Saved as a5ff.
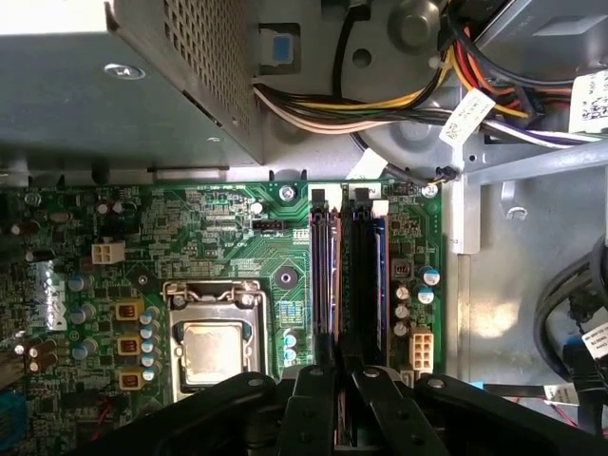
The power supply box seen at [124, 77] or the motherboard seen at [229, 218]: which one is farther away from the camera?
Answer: The motherboard.
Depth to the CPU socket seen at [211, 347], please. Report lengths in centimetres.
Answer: Approx. 19.2 cm.
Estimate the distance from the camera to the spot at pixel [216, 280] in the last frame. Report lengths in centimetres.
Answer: Approx. 19.3 cm.
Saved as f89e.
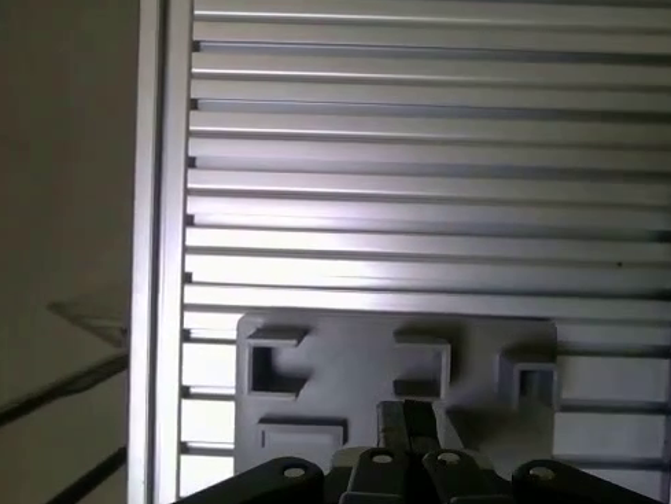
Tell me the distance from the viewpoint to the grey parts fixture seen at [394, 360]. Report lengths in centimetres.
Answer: Approx. 36.6 cm.
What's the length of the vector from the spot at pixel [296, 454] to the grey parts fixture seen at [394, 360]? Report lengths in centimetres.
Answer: Approx. 9.0 cm.
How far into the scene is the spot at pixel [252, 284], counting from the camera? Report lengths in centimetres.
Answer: Approx. 37.9 cm.
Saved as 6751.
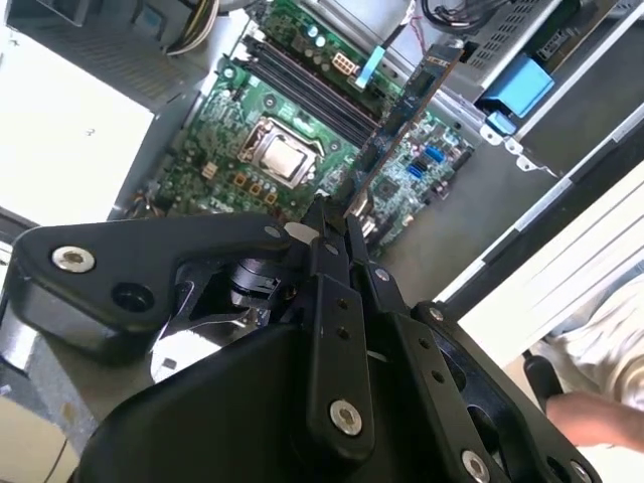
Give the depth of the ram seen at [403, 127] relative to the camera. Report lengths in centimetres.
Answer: Approx. 14.8 cm.
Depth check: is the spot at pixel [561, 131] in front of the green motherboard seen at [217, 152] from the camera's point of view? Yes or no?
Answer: Yes.
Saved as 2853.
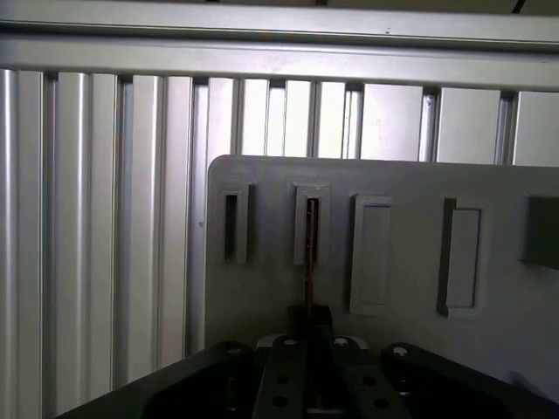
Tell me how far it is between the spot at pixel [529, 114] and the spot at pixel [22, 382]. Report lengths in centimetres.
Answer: Approx. 30.8 cm.
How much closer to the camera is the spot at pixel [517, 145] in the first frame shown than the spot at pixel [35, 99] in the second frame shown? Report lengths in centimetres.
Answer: 101.7 cm.
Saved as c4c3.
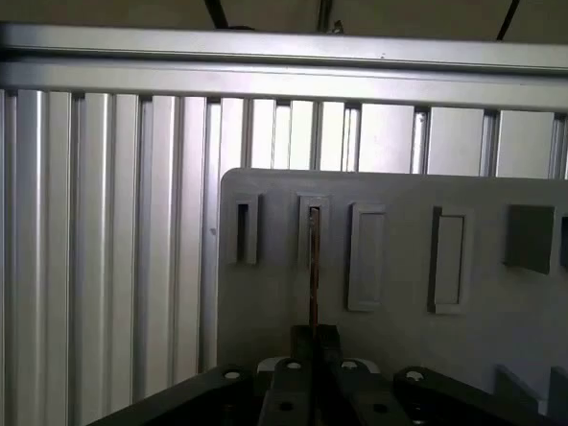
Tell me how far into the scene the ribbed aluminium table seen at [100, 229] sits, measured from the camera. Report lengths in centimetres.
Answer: Approx. 22.3 cm.
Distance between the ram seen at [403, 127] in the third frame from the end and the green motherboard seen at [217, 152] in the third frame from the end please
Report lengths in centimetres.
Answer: Approx. 28.5 cm.
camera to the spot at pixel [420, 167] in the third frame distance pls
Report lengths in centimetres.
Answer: Approx. 40.0 cm.
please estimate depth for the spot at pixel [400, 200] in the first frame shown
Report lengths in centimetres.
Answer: Approx. 19.1 cm.
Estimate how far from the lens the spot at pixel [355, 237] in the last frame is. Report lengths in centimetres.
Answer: Approx. 20.3 cm.
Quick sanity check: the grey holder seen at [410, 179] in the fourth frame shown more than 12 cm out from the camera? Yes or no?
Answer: Yes.
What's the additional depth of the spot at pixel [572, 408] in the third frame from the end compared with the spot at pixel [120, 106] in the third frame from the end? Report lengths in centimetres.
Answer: Approx. 60.2 cm.
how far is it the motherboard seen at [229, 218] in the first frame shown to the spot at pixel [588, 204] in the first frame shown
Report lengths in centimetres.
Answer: Approx. 19.7 cm.
